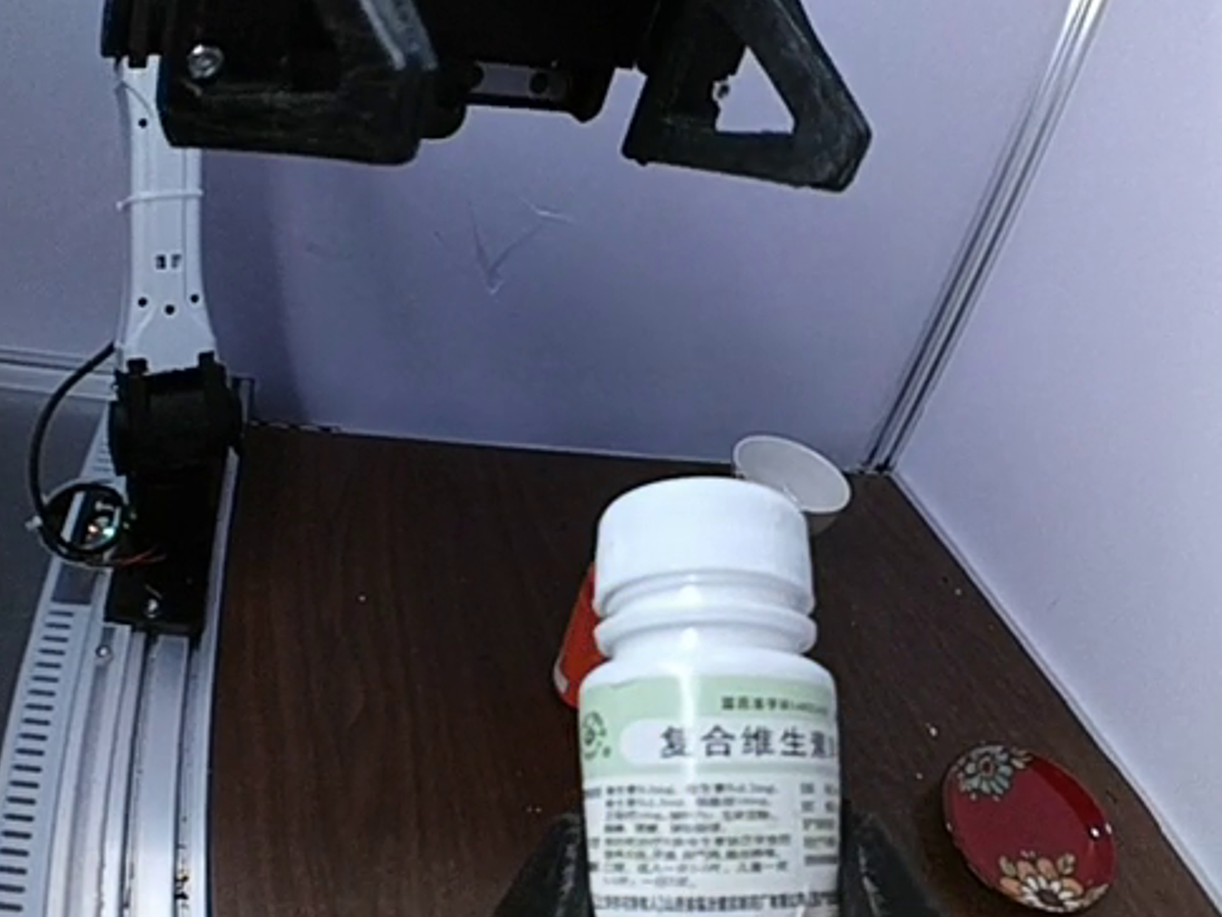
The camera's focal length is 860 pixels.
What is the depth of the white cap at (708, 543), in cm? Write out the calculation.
Physical size ≈ 2.4 cm
Opposite edges: (598, 548), (807, 540)
Apparent size = √((807 − 598)² + (548 − 540)²) = 209 px
Depth = focal length × physical size ÷ apparent size = 860 × 2.4 ÷ 209 = 9.9 cm
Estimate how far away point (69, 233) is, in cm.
58.2
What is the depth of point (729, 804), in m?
0.073
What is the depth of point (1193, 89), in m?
0.693
